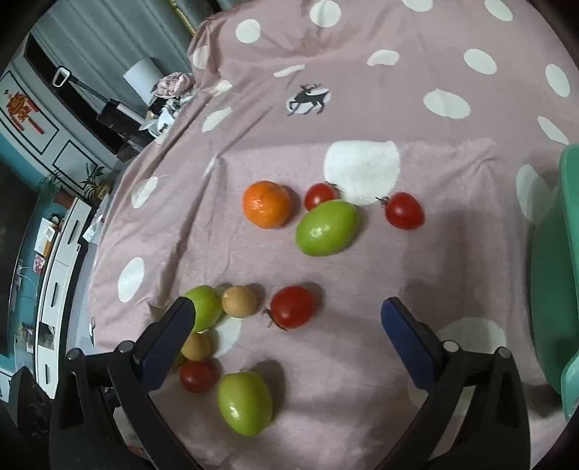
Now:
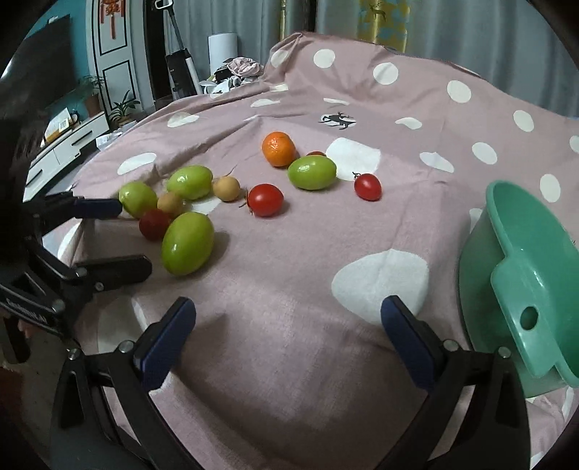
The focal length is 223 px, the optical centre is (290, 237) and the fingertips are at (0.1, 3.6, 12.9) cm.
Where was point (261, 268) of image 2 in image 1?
[334, 399]
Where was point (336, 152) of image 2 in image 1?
[337, 166]
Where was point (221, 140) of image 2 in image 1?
[195, 220]
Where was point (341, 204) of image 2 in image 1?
[379, 254]
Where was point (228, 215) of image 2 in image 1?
[260, 333]
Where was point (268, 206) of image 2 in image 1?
[301, 313]
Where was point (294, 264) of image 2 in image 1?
[366, 383]
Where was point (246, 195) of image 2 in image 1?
[265, 296]
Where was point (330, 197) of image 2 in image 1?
[362, 249]
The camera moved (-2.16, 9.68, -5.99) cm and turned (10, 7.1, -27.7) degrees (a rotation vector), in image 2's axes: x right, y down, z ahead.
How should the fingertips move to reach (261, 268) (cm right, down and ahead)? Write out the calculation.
Match in image 1: (334, 399)
Lens distortion: too large to triangulate
Estimated depth ≈ 15.7 cm
Right of the camera = (x - centre x) * depth / focal length = (261 - 290) * 15.7 / 223 = -2.0 cm
Down from the camera = (y - centre y) * depth / focal length = (268 - 237) * 15.7 / 223 = 2.2 cm
From the fingertips = (right, down, depth) - fingertips = (-2.0, 2.2, 15.7) - (0.1, 3.6, 12.9) = (-2.1, -1.4, 2.8) cm
Would closing now pinch that exact spot? no
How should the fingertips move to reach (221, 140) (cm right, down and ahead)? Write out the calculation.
Match in image 1: (195, 220)
Lens distortion: too large to triangulate
Estimated depth ≈ 27.4 cm
Right of the camera ≈ -9.5 cm
Down from the camera ≈ -13.3 cm
From the fingertips = (right, down, depth) - fingertips = (-9.5, -13.3, 27.4) - (0.1, 3.6, 12.9) = (-9.6, -16.9, 14.5) cm
Would closing now pinch that exact spot? no
